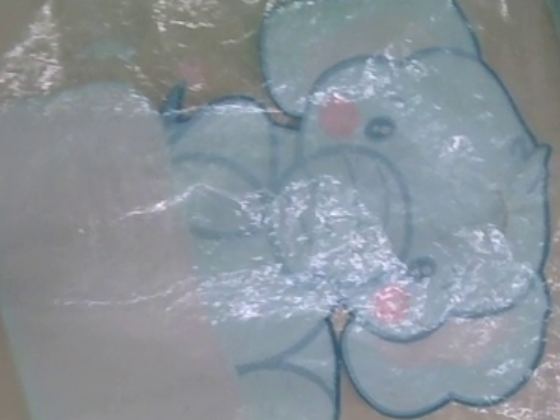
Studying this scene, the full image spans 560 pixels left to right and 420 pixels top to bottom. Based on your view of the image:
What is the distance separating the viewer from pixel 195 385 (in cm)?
20.2

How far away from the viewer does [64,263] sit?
0.648 ft

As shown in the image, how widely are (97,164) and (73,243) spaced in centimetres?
2.8

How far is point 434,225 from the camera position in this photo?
0.232 metres

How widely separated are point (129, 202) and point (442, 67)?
0.133m

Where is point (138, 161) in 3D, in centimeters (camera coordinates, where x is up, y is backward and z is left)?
(1.6, -20.8, 4.9)

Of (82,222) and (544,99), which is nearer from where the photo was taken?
(82,222)

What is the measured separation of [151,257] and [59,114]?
57 millimetres

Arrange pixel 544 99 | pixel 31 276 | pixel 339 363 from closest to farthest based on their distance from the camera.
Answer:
1. pixel 31 276
2. pixel 339 363
3. pixel 544 99

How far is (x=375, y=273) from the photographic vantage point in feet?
0.733

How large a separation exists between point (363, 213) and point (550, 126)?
9.3 centimetres

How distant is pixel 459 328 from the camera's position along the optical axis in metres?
0.229

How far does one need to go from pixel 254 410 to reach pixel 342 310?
0.049 meters

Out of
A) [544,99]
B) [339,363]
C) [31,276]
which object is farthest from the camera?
[544,99]

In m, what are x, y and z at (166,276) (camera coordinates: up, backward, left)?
(-0.023, -0.205, 0.039)

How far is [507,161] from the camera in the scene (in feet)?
0.797

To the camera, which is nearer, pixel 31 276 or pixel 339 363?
pixel 31 276

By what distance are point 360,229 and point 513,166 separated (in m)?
0.073

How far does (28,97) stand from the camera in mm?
202

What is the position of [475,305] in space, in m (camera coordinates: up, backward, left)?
(-0.038, -0.232, -0.078)

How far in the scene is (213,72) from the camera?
21.8cm

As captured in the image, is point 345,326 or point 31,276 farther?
point 345,326

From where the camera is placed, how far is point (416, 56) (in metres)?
0.239
